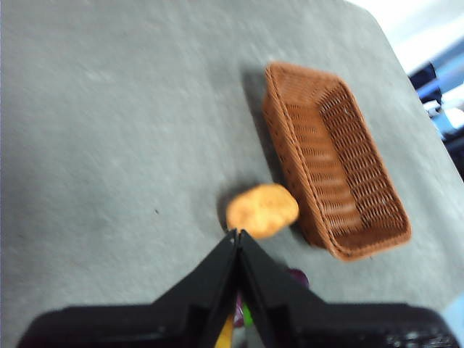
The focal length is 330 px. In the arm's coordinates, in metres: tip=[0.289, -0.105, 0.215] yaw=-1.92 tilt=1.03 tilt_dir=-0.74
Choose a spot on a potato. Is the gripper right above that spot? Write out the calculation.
Potato: at (262, 210)
Going straight down, the gripper lands at: (109, 316)
Gap right in the picture: about 0.125 m
Gap up in the picture: about 0.105 m
Picture right, in the arm's axes = (cos(yaw), sin(yaw)) = (cos(-1.92), sin(-1.92)) = (-0.342, -0.940)
Picture up, in the arm's axes = (-sin(yaw), cos(yaw)) = (0.940, -0.342)
Move = gap right * picture right + gap up * picture up = 0.125 * (-0.342, -0.940) + 0.105 * (0.940, -0.342) = (0.056, -0.153) m
Target = tip + move = (0.289, -0.105) + (0.056, -0.153) = (0.345, -0.258) m
Distance to move = sqrt(0.056^2 + (-0.153)^2) = 0.163 m
Lined up (within 0.02 m)? 0.163 >= 0.02, so no
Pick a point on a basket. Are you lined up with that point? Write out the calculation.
Basket: at (333, 160)
Going straight down, the gripper lands at: (109, 316)
Gap right in the picture: about 0.305 m
Gap up in the picture: about 0.258 m
Picture right, in the arm's axes = (cos(yaw), sin(yaw)) = (cos(-1.92), sin(-1.92)) = (-0.342, -0.940)
Picture up, in the arm's axes = (-sin(yaw), cos(yaw)) = (0.940, -0.342)
Move = gap right * picture right + gap up * picture up = 0.305 * (-0.342, -0.940) + 0.258 * (0.940, -0.342) = (0.138, -0.375) m
Target = tip + move = (0.289, -0.105) + (0.138, -0.375) = (0.427, -0.480) m
Distance to move = sqrt(0.138^2 + (-0.375)^2) = 0.400 m
Lined up (within 0.02 m)? 0.400 >= 0.02, so no
